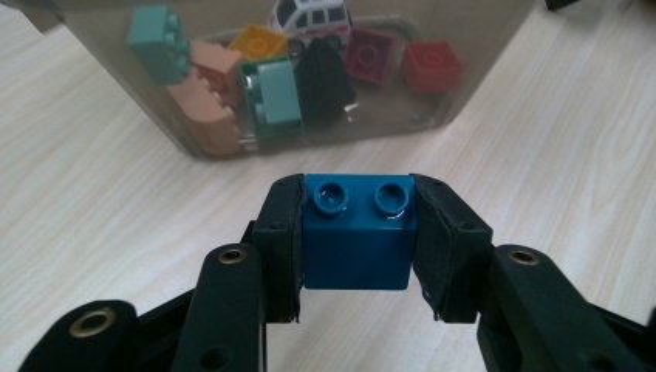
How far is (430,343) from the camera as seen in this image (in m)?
0.172

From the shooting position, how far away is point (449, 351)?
0.170 meters

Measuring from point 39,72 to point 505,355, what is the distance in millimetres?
352

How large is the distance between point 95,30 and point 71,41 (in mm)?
215

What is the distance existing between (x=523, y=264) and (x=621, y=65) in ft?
0.974

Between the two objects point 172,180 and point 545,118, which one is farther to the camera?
point 545,118

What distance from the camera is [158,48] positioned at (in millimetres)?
134

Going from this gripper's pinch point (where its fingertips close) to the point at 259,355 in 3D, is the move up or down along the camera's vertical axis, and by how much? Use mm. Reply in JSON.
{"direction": "down", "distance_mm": 17}

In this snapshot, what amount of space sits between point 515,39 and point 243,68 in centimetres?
24.4

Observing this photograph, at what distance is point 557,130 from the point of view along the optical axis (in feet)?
0.770

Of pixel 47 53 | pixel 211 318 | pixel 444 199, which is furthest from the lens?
pixel 47 53

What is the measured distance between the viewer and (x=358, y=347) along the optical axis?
171 mm

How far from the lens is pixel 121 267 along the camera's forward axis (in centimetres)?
19.0

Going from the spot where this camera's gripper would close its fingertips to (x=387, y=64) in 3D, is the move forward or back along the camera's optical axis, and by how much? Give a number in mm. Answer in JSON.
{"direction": "forward", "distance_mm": 51}

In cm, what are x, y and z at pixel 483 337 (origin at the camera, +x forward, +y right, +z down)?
(7.3, 3.4, 3.3)

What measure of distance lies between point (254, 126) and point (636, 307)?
0.231 m

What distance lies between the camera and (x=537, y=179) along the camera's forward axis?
217 millimetres

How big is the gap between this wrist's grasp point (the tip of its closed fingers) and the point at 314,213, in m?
0.019

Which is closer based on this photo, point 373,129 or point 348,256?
point 348,256

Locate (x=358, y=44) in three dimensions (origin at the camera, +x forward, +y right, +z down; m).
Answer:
(0.149, 0.013, -0.063)

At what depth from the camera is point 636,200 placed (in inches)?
8.21

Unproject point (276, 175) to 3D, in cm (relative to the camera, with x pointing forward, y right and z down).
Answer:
(21.8, -3.3, -0.7)

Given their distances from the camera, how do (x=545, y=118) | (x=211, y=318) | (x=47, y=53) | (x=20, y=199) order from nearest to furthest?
(x=211, y=318) → (x=20, y=199) → (x=545, y=118) → (x=47, y=53)

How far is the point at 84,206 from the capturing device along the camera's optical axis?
20.8cm

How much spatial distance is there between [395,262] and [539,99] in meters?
0.218

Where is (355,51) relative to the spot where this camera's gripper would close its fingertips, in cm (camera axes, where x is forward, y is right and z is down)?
(3.9, 0.3, -6.9)

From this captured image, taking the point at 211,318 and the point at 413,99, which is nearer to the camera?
the point at 211,318
